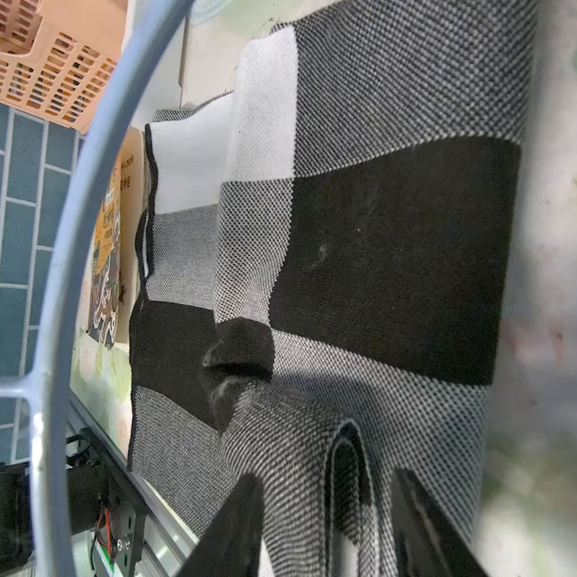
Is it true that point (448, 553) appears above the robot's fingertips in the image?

no

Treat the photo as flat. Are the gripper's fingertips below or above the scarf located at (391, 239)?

below

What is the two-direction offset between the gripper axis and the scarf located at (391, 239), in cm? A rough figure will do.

right 3cm and up 5cm

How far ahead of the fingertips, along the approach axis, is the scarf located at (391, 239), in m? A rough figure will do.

0.06m

